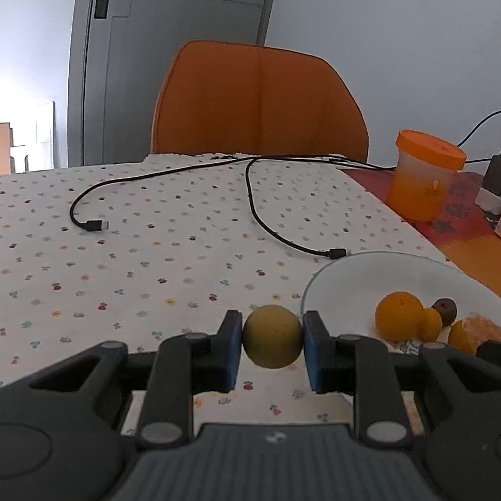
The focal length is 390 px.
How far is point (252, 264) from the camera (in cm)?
34.4
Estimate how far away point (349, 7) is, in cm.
116.8
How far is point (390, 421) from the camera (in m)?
0.062
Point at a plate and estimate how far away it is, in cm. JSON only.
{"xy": [346, 290], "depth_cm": 29.6}
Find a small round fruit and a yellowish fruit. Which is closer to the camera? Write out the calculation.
Small round fruit: pixel (272, 334), depth ≈ 13.0 cm
Yellowish fruit: pixel (433, 322), depth ≈ 27.8 cm
Comparison: 13.0 < 27.8
Closer to the camera: small round fruit
